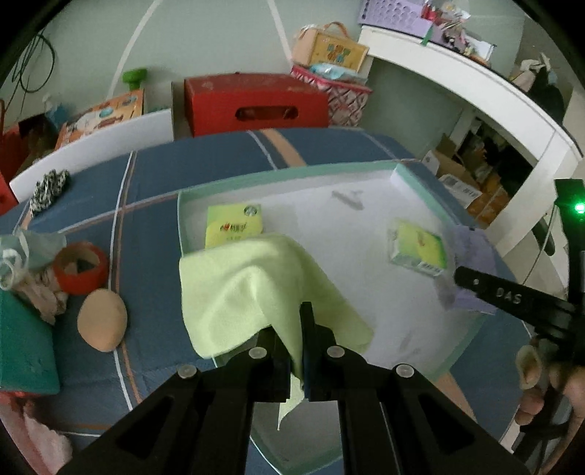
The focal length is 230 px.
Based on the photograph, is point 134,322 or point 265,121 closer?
point 134,322

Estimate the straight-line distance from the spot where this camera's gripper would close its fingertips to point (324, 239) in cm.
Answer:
9.8

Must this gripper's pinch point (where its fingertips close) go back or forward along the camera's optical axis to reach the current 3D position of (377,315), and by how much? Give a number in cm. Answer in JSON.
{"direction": "forward", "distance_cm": 4.6}

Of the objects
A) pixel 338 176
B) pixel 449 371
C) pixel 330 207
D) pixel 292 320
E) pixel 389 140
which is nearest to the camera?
pixel 292 320

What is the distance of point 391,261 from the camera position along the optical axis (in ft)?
0.70

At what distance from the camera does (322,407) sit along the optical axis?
0.13 meters

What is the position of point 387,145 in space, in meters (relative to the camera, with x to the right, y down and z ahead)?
(0.200, -0.220, 0.399)

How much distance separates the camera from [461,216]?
0.30 m

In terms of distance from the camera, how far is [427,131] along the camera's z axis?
3.624 ft

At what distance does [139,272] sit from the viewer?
0.16 metres

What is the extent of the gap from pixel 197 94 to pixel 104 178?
245 millimetres

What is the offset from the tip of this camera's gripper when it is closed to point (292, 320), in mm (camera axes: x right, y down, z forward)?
(1, -4, -35)

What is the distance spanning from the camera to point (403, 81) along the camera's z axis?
74.4 centimetres

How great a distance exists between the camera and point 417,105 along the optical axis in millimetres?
897

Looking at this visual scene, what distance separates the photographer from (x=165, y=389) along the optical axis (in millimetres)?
53

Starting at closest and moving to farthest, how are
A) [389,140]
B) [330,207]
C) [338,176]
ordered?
[330,207]
[338,176]
[389,140]

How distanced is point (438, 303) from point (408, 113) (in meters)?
1.19

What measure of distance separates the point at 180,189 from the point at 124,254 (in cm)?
9.8

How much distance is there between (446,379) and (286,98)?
0.56 metres

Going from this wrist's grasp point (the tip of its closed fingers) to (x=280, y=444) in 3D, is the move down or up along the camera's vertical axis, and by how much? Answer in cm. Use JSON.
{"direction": "down", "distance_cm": 9.2}

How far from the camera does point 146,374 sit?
0.382ft

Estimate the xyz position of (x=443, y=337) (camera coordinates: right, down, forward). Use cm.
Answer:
(14.9, 8.4, 17.1)

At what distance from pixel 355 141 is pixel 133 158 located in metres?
0.38

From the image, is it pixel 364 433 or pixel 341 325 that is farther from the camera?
pixel 341 325

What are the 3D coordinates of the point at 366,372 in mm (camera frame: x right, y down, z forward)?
(25, 40, 64)

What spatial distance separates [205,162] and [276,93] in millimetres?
283

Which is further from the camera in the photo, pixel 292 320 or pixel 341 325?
pixel 341 325
